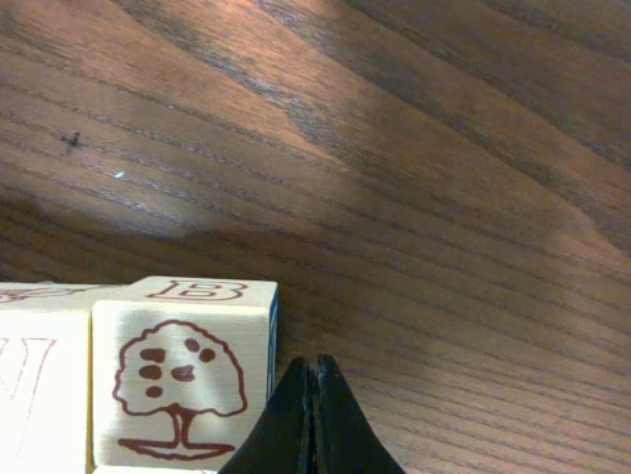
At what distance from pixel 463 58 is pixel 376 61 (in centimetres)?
2.3

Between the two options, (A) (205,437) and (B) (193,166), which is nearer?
(A) (205,437)

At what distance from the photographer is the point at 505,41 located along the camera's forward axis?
0.358ft

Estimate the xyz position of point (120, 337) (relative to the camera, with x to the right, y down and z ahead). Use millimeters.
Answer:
(-36, 18, 76)

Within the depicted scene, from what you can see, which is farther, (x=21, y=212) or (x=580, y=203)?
(x=580, y=203)

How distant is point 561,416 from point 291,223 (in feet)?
0.299

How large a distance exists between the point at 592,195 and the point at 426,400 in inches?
2.76

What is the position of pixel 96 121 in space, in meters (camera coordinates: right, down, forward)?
(-0.050, -0.026, 0.096)

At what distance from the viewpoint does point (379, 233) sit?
10.7 centimetres

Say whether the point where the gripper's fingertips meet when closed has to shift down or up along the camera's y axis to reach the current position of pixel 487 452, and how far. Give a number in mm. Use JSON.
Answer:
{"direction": "down", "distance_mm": 23}

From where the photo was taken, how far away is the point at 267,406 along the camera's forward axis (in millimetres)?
70

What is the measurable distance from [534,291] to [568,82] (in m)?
0.055

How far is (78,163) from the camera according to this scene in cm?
9.6

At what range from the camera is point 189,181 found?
0.100 meters

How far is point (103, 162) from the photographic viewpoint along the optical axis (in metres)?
0.097

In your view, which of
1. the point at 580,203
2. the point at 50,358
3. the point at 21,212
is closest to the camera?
the point at 50,358

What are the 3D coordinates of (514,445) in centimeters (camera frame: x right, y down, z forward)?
(5.4, 5.6, 11.7)

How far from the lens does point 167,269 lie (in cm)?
10.0

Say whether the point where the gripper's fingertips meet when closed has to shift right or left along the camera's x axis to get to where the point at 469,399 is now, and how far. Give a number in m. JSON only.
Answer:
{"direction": "right", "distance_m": 0.044}

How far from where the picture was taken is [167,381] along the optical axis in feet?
0.253

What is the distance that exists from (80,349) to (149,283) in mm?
22

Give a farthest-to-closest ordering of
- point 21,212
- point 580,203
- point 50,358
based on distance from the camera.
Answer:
point 580,203 → point 21,212 → point 50,358

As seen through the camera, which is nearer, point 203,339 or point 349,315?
point 203,339

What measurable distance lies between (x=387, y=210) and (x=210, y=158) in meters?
0.045

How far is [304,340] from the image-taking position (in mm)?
106

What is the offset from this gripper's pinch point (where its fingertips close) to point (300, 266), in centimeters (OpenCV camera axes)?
(-0.1, -2.7, 1.0)

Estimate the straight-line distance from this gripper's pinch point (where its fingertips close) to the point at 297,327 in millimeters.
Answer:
16
